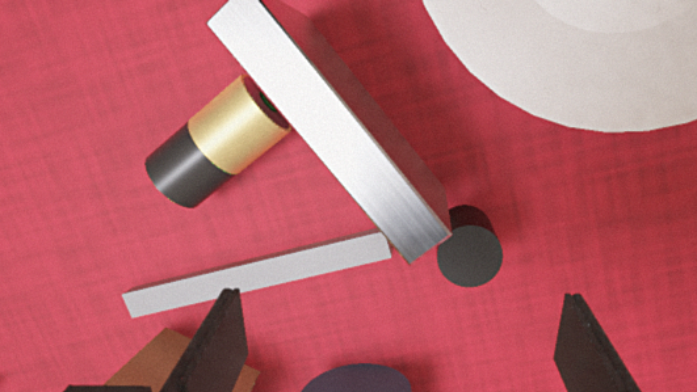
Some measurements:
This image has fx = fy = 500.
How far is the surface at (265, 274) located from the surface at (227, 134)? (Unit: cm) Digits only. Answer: 6.2
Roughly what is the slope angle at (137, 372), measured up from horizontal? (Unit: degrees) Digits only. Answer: 90
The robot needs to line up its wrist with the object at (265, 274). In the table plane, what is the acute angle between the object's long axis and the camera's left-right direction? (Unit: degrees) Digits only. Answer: 16
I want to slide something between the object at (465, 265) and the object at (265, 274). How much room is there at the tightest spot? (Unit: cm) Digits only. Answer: 1.9
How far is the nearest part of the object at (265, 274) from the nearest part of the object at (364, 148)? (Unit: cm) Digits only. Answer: 1.4
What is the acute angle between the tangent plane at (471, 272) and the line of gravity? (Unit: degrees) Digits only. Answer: 90
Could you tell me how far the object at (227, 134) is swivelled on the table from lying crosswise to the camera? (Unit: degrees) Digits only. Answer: 38
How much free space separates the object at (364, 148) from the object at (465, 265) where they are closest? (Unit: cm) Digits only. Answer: 0.8
